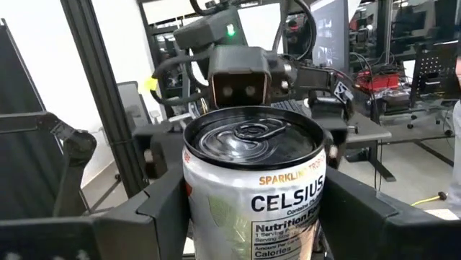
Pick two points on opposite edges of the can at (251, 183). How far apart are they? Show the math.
Physical span ≈ 4.7 cm
Edges: (186, 183), (323, 183)
Apparent span = 323 - 186 = 137 px
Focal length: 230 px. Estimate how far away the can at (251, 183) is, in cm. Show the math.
Distance = focal length * physical span / apparent span = 230 * 4.7 / 137 = 7.9 cm
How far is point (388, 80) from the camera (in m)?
2.232
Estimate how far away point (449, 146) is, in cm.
250.5
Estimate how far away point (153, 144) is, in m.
0.190
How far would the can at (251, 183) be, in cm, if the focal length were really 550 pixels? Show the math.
Distance = focal length * physical span / apparent span = 550 * 4.7 / 137 = 18.9 cm
